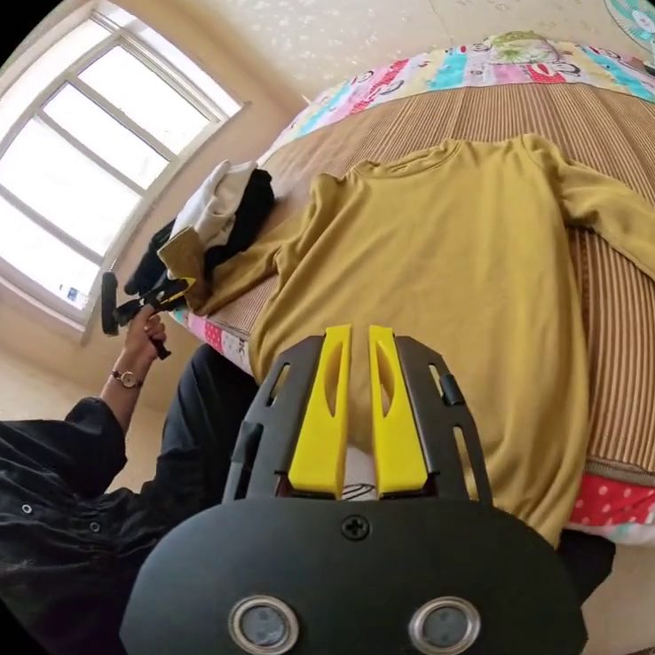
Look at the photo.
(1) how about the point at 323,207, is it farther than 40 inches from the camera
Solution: No.
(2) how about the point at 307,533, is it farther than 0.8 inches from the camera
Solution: Yes.
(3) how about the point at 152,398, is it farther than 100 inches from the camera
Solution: No.
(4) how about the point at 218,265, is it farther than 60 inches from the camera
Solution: No.
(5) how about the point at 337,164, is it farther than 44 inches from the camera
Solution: No.
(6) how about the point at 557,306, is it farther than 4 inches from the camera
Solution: Yes.
